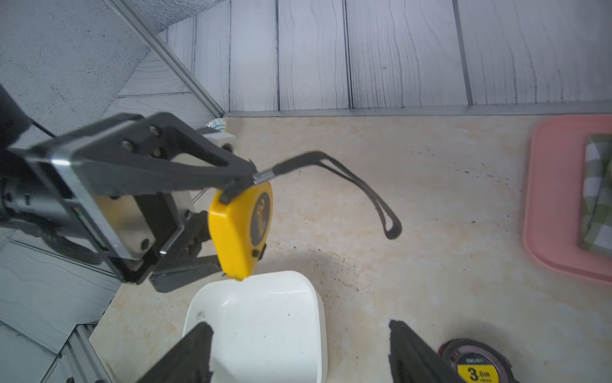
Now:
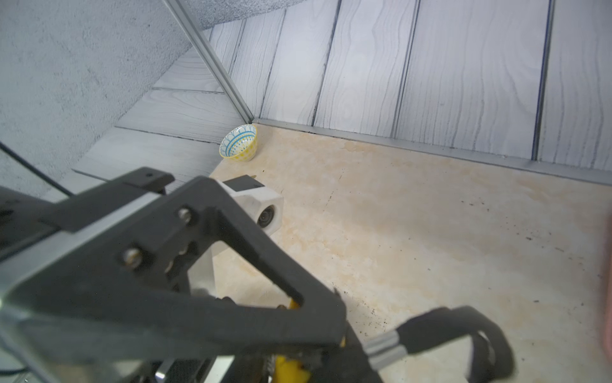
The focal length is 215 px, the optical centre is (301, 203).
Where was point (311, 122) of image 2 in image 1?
[277, 106]
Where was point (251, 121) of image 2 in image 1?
[221, 115]
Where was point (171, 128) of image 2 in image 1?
hidden
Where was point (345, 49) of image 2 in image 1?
[291, 30]
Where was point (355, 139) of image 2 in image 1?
[318, 115]
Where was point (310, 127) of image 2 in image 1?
[277, 112]
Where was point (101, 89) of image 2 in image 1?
[68, 104]
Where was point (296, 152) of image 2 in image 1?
[266, 137]
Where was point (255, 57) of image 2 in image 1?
[213, 51]
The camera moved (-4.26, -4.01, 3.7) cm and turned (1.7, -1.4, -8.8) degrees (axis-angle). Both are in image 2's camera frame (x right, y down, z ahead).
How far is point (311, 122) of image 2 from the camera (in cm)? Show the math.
Same point in image 1: (277, 106)
Lens distortion: small, but non-square pixels can throw off triangulation
Estimated depth ≈ 60.1 cm
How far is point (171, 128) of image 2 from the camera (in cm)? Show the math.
Same point in image 1: hidden, so can't triangulate
Estimated depth ≈ 59.1 cm
